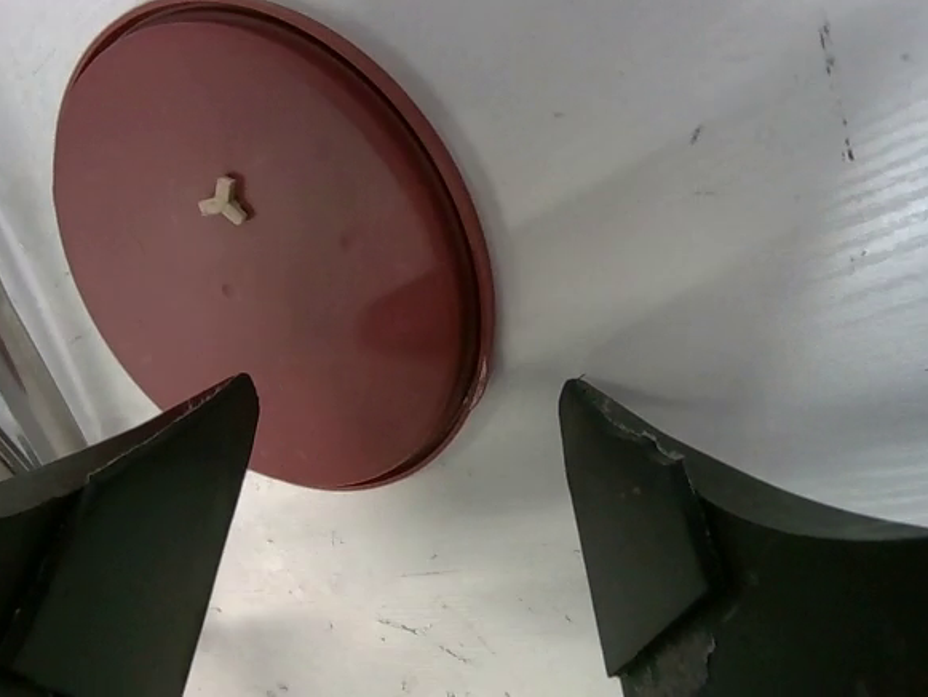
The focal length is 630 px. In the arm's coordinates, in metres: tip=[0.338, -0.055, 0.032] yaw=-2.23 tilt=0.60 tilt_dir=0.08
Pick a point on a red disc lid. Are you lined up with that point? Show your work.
Red disc lid: at (328, 277)
Where the gripper would land, going straight down: (422, 375)
Gap right in the image ≈ -0.025 m
Gap up in the image ≈ 0.022 m
Image right, in the arm's axes = (cos(yaw), sin(yaw)) = (cos(-2.23), sin(-2.23)) = (-0.612, -0.790)
Image up, in the arm's axes = (-sin(yaw), cos(yaw)) = (0.790, -0.612)
Move = gap right × image right + gap up × image up = -0.025 × (-0.612, -0.790) + 0.022 × (0.790, -0.612) = (0.033, 0.006) m
Target = tip + move = (0.338, -0.055) + (0.033, 0.006) = (0.371, -0.049) m
Distance to move = √(0.033² + 0.006²) = 0.034 m
Lined up (within 0.02 m)? 0.034 ≥ 0.02, so no
